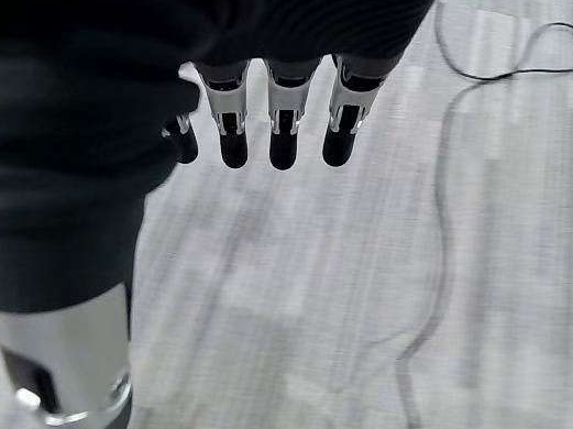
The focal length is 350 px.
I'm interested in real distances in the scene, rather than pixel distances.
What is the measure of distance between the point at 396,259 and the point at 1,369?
0.742 meters

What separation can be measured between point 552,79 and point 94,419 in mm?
1045

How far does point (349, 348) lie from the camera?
592 millimetres

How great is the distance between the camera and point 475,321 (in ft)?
2.022

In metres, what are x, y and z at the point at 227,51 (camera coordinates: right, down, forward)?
(-0.013, -0.036, 0.079)

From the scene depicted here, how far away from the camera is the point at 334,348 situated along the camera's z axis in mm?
592

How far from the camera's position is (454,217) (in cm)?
69.6

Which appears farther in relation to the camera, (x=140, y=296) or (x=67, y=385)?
(x=140, y=296)

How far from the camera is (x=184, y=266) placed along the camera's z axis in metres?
0.646

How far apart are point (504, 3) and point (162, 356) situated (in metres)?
1.131

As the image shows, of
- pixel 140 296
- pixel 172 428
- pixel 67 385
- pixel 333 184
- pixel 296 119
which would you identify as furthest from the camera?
pixel 333 184

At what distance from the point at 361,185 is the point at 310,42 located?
0.659 meters

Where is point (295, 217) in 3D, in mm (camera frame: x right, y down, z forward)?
(16, 5, 691)

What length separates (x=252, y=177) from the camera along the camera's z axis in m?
0.726

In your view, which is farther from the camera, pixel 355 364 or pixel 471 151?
pixel 471 151

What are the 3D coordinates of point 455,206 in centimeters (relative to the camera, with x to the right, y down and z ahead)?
(32.3, -1.5, 70.6)

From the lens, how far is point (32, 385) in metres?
0.060

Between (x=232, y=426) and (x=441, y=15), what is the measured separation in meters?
1.013

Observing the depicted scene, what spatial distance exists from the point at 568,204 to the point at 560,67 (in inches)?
13.85

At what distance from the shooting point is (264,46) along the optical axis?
79 millimetres

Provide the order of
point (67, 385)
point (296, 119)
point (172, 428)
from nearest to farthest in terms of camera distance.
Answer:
1. point (67, 385)
2. point (296, 119)
3. point (172, 428)

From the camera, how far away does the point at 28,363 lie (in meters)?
0.057

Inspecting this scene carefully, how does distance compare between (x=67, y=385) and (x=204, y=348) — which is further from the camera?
(x=204, y=348)
